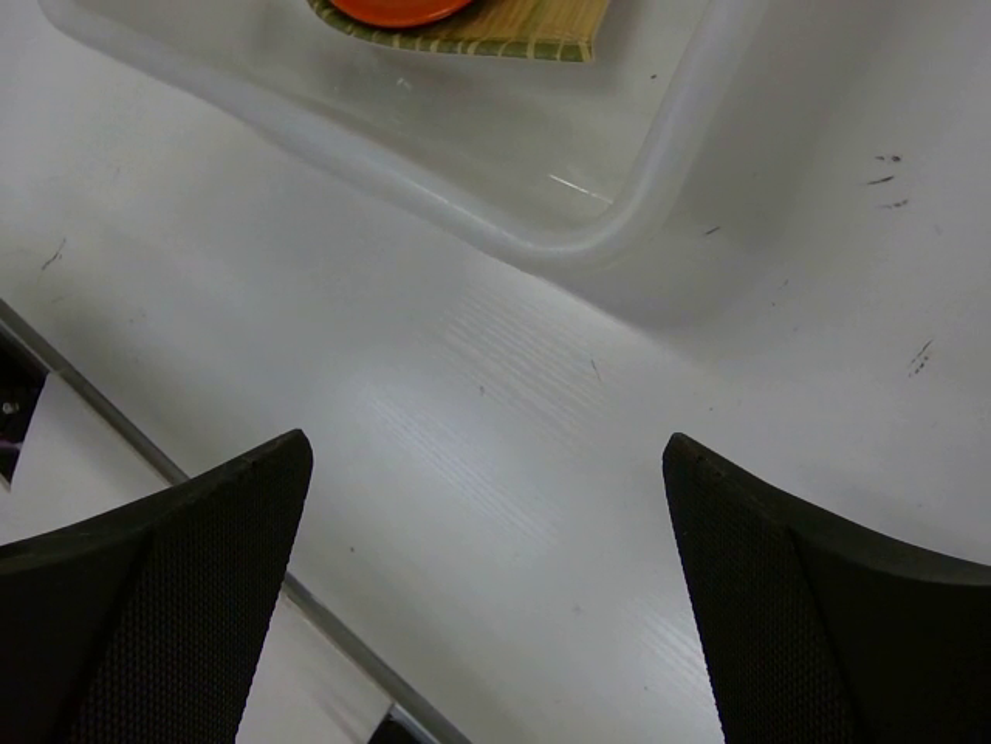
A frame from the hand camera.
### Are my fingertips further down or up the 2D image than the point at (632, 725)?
Up.

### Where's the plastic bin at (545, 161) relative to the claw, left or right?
Right.

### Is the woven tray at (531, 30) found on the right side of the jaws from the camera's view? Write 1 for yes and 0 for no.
1

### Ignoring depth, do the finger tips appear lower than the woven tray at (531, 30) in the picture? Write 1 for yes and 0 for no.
1.

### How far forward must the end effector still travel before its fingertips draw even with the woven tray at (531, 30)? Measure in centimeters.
Roughly 25.9 centimeters.

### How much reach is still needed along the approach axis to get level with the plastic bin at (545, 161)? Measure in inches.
Roughly 9.3 inches.

